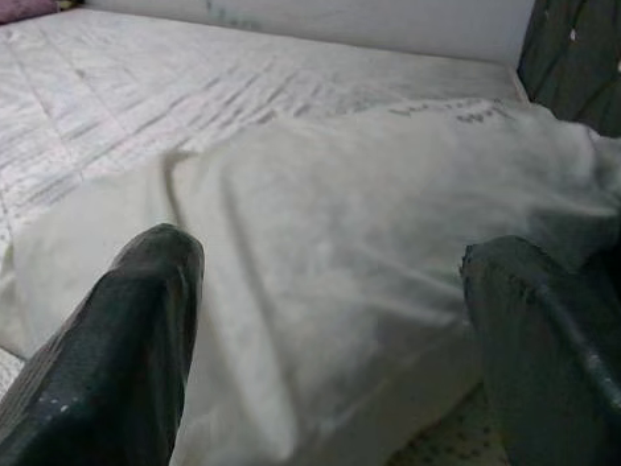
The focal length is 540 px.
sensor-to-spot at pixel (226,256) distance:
31 cm
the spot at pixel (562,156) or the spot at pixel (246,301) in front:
the spot at pixel (246,301)
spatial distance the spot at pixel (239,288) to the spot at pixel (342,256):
7 cm
